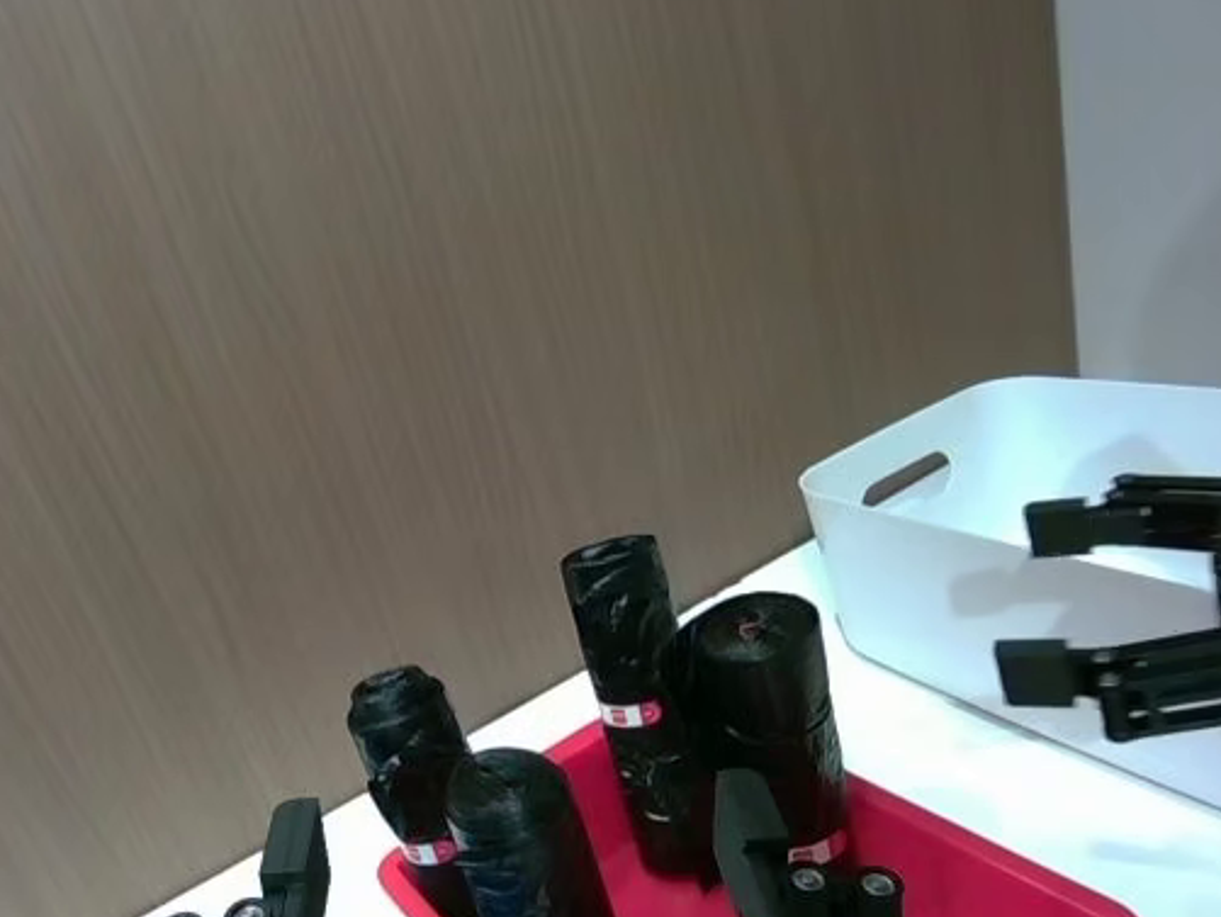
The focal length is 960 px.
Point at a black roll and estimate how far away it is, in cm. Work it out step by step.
Pixel: (529, 862)
Edge pixels: (478, 910), (598, 868)
Apparent span = sqrt((598 - 478)**2 + (910 - 868)**2) = 127 px
Physical span ~ 4.1 cm
Depth = focal length * physical span / apparent span = 960 * 4.1 / 127 = 31.0 cm
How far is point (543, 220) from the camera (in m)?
0.59
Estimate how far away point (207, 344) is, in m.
0.52
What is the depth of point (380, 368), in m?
0.56
